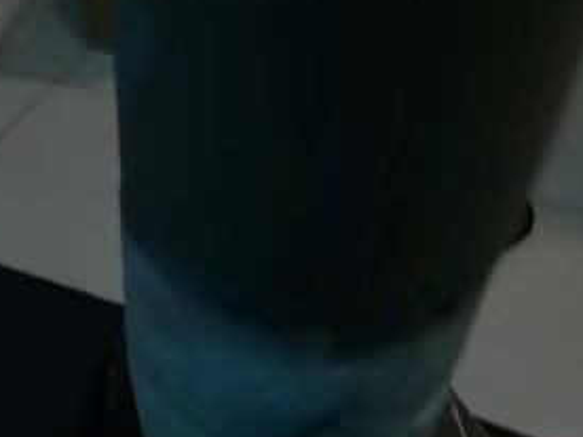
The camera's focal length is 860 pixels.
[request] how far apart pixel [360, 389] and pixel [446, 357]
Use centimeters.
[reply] 0.7 cm
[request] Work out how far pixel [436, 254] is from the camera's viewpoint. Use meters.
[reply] 0.060 m
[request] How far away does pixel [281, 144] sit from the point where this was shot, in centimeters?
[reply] 5.5 cm
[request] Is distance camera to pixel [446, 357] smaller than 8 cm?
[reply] yes
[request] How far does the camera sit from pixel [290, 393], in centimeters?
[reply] 5.7 cm
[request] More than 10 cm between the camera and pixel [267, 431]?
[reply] no
